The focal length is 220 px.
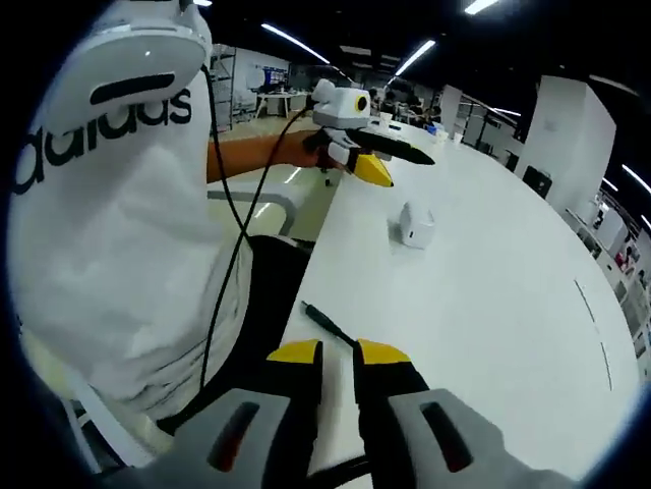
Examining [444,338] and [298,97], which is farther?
[298,97]

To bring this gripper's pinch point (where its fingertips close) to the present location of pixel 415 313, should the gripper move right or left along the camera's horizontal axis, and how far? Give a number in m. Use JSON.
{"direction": "right", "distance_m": 0.058}

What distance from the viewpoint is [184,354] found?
0.183 metres

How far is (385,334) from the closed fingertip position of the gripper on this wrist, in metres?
0.041

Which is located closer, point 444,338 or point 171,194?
point 444,338

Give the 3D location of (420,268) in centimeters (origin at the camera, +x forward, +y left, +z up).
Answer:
(22.1, -9.0, -2.1)

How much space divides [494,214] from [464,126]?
6.999 meters

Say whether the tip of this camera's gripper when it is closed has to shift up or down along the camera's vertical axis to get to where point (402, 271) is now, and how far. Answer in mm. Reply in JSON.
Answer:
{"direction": "up", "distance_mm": 32}

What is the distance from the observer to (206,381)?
0.190m

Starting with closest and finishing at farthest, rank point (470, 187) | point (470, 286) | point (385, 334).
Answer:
point (385, 334) < point (470, 286) < point (470, 187)

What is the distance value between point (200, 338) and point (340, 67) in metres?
7.357

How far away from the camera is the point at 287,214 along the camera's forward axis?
458 millimetres

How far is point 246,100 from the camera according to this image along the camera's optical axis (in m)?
4.119

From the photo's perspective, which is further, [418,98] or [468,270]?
[418,98]

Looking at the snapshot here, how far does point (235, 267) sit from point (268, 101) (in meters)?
6.063

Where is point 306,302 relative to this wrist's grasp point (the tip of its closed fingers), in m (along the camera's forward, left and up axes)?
(0.043, 0.036, 0.012)

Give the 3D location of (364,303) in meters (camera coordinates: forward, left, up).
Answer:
(0.178, -0.023, -0.046)

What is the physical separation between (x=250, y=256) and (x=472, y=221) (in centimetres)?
39.8

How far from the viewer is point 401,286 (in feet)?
0.650

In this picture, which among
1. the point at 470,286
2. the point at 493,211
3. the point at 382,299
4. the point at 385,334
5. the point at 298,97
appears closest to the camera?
the point at 385,334

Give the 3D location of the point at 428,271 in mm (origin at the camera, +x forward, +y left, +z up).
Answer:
(219, -99, -25)

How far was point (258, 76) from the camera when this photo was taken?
4.098 meters

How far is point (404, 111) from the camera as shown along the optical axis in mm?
4575

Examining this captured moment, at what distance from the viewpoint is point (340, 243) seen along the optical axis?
0.232 m

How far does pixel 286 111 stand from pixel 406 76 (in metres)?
3.711

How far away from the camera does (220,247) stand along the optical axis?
11.36 inches

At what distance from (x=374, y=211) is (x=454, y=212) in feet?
0.548
